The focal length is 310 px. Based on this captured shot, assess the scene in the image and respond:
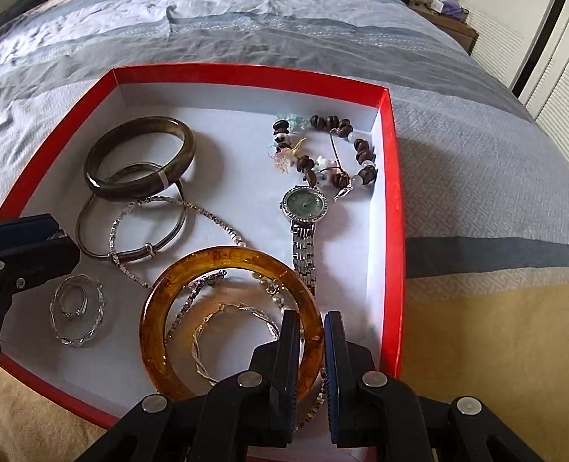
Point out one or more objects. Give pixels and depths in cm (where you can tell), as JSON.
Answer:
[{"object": "translucent amber bangle", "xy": [185, 270]}, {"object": "dark olive bangle", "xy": [106, 151]}, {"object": "brown wooden bead bracelet", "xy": [362, 149]}, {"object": "green dial", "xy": [304, 205], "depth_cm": 16.0}, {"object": "thin silver bangle", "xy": [89, 226]}]

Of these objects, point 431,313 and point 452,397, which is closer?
point 452,397

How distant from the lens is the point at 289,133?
19.2 cm

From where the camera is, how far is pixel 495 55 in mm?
994

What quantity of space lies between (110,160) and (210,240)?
101mm

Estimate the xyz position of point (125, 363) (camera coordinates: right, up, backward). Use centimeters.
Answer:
(-7.3, -5.8, -11.5)

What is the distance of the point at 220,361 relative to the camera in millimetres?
121

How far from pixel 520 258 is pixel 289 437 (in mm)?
173

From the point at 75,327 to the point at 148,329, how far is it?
0.167ft

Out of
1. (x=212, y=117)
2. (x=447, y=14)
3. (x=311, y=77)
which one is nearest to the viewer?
(x=311, y=77)

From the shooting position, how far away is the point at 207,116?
0.20 meters

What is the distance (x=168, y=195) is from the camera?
166mm

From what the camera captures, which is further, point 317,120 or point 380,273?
point 317,120

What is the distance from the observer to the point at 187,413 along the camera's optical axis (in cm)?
6.6

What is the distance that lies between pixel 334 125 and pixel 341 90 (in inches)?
0.99

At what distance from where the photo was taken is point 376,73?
10.78 inches

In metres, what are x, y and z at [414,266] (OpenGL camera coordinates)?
(0.066, -0.018, -0.145)

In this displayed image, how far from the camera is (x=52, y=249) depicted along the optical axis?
110mm
